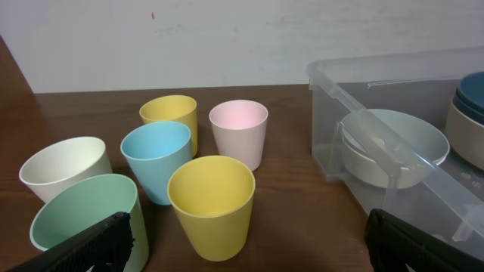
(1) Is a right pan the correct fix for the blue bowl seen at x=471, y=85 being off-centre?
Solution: yes
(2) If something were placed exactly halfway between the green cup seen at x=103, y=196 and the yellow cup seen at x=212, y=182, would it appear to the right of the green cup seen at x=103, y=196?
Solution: yes
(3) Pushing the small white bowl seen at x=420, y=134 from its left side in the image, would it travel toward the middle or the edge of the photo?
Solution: the edge
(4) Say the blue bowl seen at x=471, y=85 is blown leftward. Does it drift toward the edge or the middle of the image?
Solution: the middle
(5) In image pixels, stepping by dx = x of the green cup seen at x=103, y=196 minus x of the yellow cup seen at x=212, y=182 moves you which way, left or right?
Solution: left
